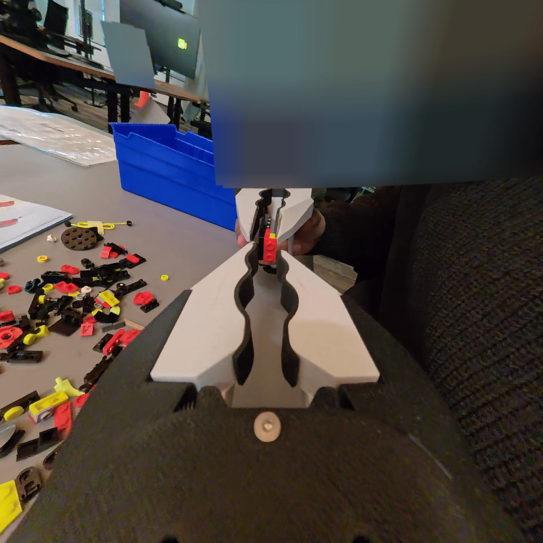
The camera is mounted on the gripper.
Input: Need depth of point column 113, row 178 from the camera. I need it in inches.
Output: It's roughly 17.2 in from the lens.
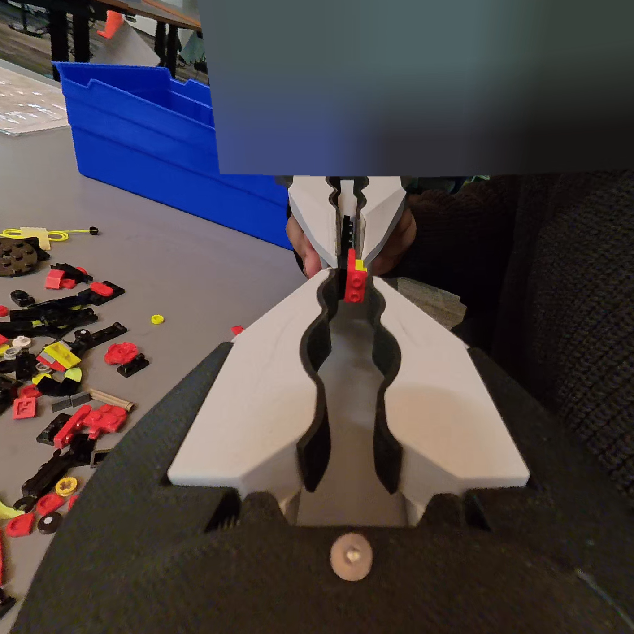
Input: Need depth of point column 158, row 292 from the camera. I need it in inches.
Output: It's roughly 12.1 in from the lens.
